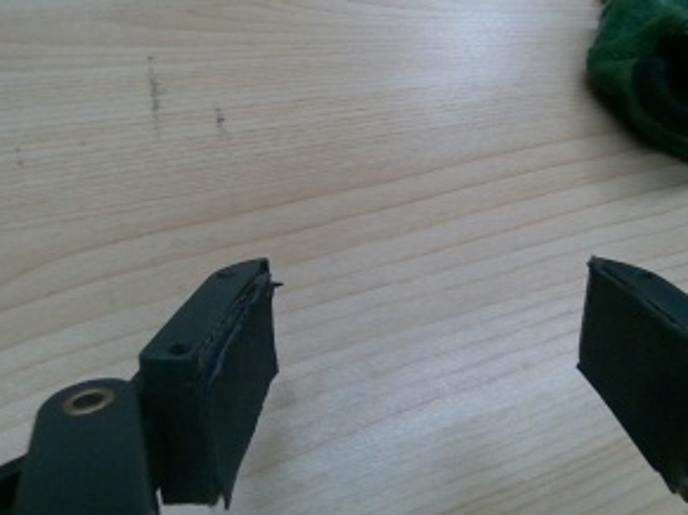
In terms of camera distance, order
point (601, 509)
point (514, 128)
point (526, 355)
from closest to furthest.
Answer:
point (601, 509), point (526, 355), point (514, 128)

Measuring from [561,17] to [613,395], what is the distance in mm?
205

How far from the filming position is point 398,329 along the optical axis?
14.8 cm

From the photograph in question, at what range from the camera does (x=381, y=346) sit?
0.14 metres

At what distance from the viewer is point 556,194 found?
0.18 m

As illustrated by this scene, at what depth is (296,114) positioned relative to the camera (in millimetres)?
189

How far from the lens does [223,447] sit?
0.07 m

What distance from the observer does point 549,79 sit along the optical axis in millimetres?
209

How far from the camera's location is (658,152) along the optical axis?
19.2 cm

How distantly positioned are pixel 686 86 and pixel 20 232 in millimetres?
218

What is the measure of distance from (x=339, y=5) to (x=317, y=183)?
0.10 meters

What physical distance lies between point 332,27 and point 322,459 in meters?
0.17

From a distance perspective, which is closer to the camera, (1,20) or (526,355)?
(526,355)

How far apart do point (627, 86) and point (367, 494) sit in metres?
0.16

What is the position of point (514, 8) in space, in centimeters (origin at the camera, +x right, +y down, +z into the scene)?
(7.9, -11.5, 23.3)

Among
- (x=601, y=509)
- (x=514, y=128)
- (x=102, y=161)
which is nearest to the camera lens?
(x=601, y=509)

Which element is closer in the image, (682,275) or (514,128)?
(682,275)

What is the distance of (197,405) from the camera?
70mm

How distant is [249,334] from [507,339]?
0.09 meters

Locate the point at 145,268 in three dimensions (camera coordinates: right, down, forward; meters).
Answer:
(-0.058, 0.003, 0.154)

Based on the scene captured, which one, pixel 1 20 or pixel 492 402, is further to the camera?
pixel 1 20

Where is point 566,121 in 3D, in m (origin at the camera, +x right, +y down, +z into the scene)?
(0.088, -0.054, 0.197)

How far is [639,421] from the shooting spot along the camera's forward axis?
81 millimetres
